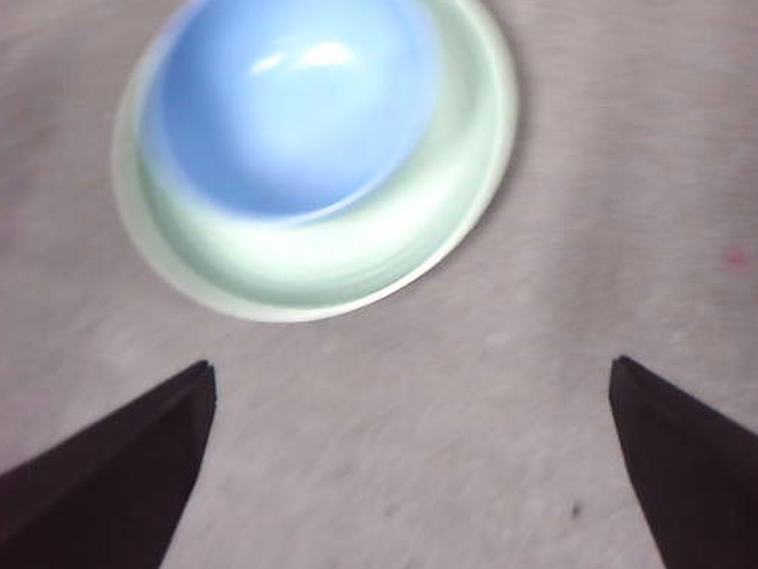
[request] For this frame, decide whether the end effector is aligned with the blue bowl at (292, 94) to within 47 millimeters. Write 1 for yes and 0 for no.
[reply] 0
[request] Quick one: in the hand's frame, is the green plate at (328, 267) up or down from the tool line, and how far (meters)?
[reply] down 0.068
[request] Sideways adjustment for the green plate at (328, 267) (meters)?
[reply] left 0.042
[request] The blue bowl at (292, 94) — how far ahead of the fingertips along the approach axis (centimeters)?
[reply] 26.1
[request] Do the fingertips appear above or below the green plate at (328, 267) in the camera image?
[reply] below
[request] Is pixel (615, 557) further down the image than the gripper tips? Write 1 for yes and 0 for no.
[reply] 1
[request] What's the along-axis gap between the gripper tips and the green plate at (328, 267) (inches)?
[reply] 7.6
